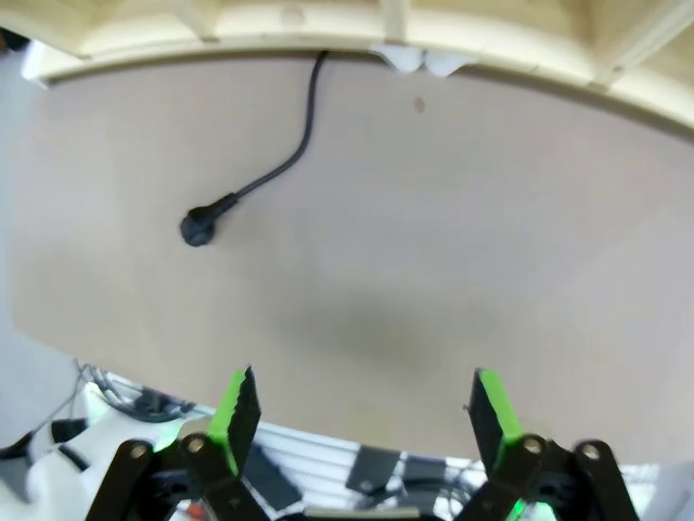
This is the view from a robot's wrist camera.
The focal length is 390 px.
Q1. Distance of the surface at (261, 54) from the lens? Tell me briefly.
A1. Depth: 384mm.

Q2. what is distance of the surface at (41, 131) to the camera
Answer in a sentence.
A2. Its depth is about 440mm.

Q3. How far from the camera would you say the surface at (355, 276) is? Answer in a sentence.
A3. It's roughly 385mm from the lens.

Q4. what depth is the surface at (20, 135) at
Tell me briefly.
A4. Roughly 448mm.

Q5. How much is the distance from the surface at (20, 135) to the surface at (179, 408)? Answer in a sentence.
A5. It's about 529mm.

